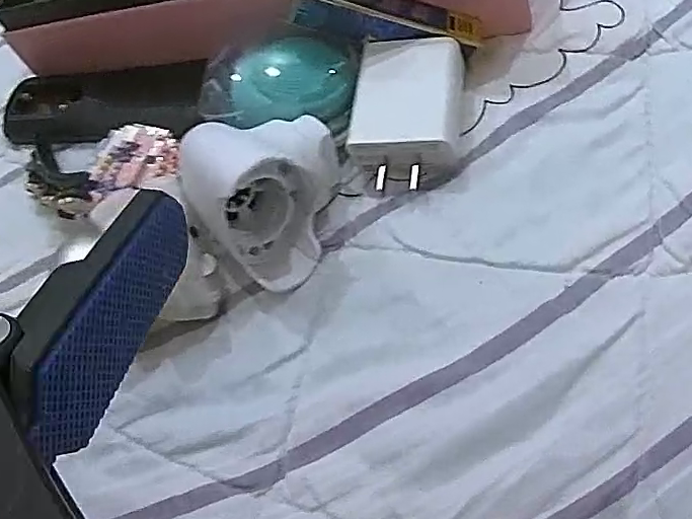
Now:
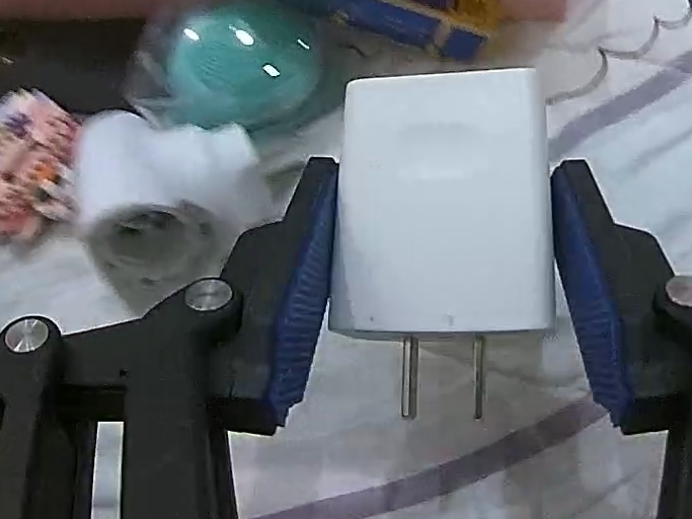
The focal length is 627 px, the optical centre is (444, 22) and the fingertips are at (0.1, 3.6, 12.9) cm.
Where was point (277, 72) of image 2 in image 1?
[327, 81]
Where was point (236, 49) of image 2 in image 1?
[290, 68]
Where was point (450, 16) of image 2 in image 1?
[449, 34]
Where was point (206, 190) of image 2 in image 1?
[303, 158]
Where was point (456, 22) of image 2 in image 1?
[455, 38]
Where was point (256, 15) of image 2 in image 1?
[299, 43]
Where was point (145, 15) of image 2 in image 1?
[188, 57]
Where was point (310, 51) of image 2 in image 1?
[344, 67]
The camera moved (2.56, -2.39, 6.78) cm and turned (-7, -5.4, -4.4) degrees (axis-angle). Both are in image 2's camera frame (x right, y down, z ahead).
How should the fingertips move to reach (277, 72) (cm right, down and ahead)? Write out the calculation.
Same point in image 1: (327, 81)
Lens distortion: small
Without the rotation = (327, 81) rotated by (7, 5.4, 4.4) degrees = (386, -3)
Shift in x = 386 - 277 = 109 px
Pixels from centre = 386 - 444 = -58 px
Depth = (focal length · move right - pixels from centre · move ahead) / shift = (627 · 2.56 - (-58) · 6.78) / 109 = (1605.12 - (-393.24)) / 109 = 1998.36 / 109 = 18.3 cm
Right of the camera = (x - centre x) · depth / focal length = (277 - 444) · 18.3 / 627 = -4.9 cm
Down from the camera = (y - centre y) · depth / focal length = (72 - 22) · 18.3 / 627 = 1.5 cm
Offset = (right, down, depth) - fingertips = (-4.9, 1.5, 18.3) - (0.1, 3.6, 12.9) = (-5.0, -2.1, 5.4) cm
Between the fingers? no
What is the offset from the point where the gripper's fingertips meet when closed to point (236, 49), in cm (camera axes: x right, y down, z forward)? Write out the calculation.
Same point in image 1: (290, 68)
Lens distortion: small
Without the rotation = (290, 68) rotated by (7, 5.4, 4.4) degrees = (351, -18)
Shift in x = 351 - 236 = 115 px
Pixels from centre = 351 - 444 = -93 px
Depth = (focal length · move right - pixels from centre · move ahead) / shift = (627 · 2.56 - (-93) · 6.78) / 115 = (1605.12 - (-630.54)) / 115 = 2235.66 / 115 = 19.4 cm
Right of the camera ≈ -6.7 cm
Down from the camera ≈ 0.9 cm
Offset = (right, down, depth) - fingertips = (-6.7, 0.9, 19.4) - (0.1, 3.6, 12.9) = (-6.8, -2.7, 6.5) cm
Between the fingers? no
